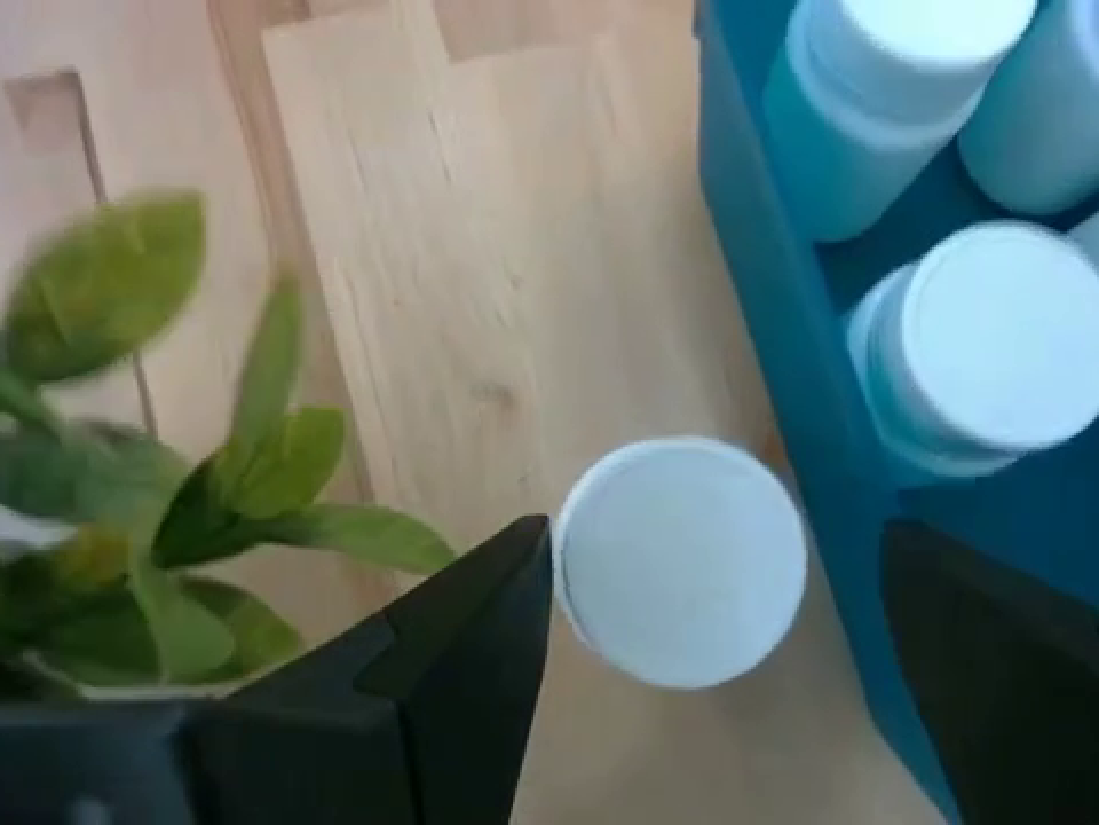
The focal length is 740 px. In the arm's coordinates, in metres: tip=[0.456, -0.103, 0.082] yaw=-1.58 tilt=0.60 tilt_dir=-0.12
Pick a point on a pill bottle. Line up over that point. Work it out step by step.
Pill bottle: pixel (681, 562)
Going straight down, the gripper lands at: (721, 549)
Error right in the image ≈ -0.007 m
Error up in the image ≈ -0.002 m
Image right, in the arm's axes = (cos(yaw), sin(yaw)) = (cos(-1.58), sin(-1.58)) = (-0.009, -1.000)
Image up, in the arm's axes = (-sin(yaw), cos(yaw)) = (1.000, -0.009)
Move = error right · image right + error up · image up = -0.007 · (-0.009, -1.000) + (-0.002) · (1.000, -0.009) = (-0.002, 0.007) m
Goal = tip + move = (0.456, -0.103) + (-0.002, 0.007) = (0.454, -0.096) m
Distance to move = √((-0.002)² + 0.007²) = 0.007 m
Already lined up (within 0.02 m)? 0.007 < 0.02, so yes
